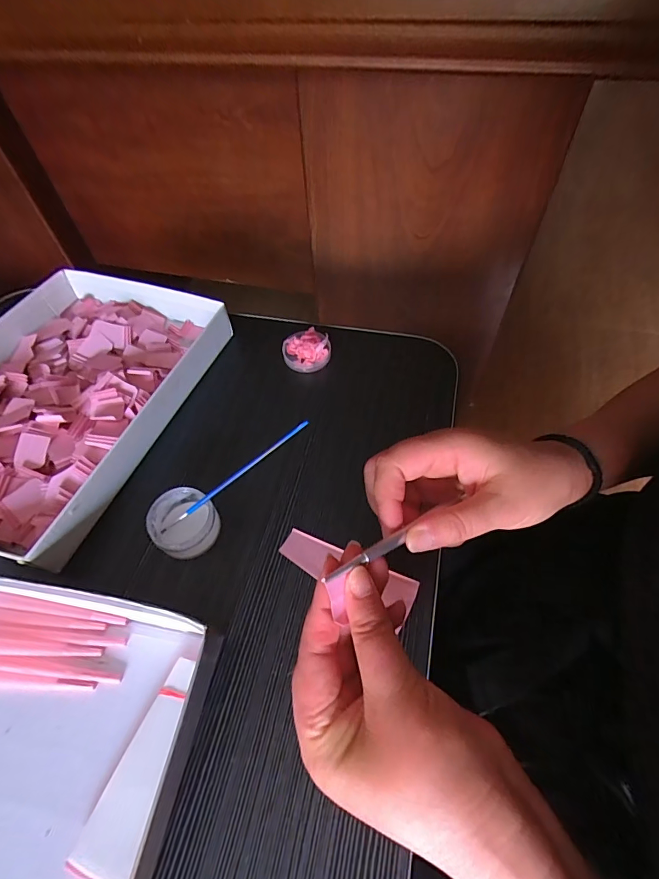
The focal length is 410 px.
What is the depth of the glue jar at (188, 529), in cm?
33.3
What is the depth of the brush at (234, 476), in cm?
31.7
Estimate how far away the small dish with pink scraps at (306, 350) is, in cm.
44.7
